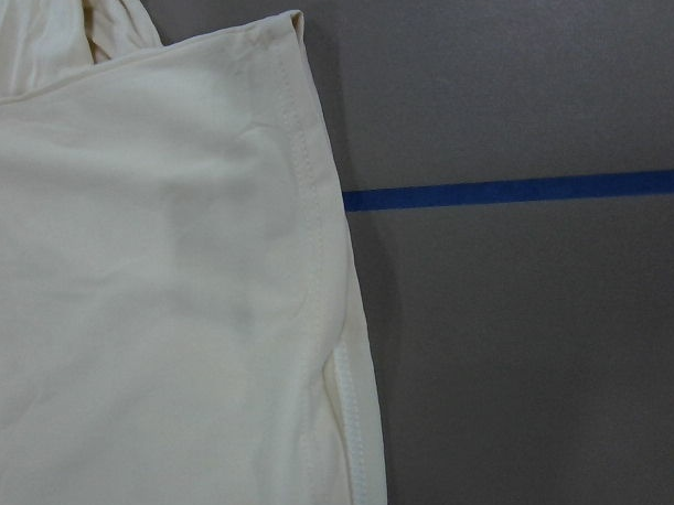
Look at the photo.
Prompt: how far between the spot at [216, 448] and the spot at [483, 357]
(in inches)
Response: 5.4 inches

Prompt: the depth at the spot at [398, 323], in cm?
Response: 24.1 centimetres

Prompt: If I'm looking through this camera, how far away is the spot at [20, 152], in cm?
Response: 28.0 centimetres

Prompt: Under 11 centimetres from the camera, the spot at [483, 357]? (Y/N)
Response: N

